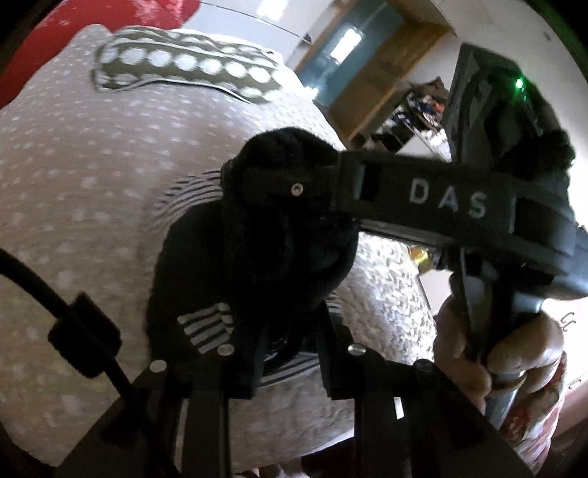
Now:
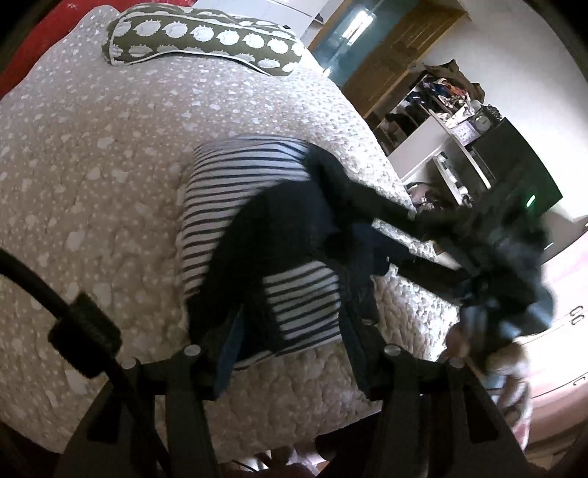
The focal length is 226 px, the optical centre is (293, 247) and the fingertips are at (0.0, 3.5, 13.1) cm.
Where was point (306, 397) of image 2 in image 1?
[276, 424]
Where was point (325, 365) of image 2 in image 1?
[296, 396]
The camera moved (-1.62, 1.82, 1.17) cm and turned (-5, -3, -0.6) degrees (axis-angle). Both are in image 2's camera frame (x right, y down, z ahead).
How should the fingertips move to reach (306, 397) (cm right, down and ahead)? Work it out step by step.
Same point in image 1: (276, 424)
Lens distortion: too large to triangulate
Depth by eye: about 14.0 cm
Right of the camera: about 0.9 cm
Down from the camera: about 11.1 cm
From the fingertips = (right, down, depth) - fingertips = (0.9, 11.1, 14.0) - (0.0, 3.5, 13.1) = (0.9, 7.6, 0.9) cm
Between the fingers? no
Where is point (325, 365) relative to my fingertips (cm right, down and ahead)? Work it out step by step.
Same point in image 1: (296, 396)
Lens distortion: too large to triangulate
Depth by eye: about 15.7 cm
Right of the camera: about 2.5 cm
Down from the camera: about 9.2 cm
From the fingertips = (right, down, depth) - fingertips = (2.5, 9.2, 15.7) - (0.0, 3.5, 13.1) = (2.5, 5.7, 2.6) cm
Between the fingers? no
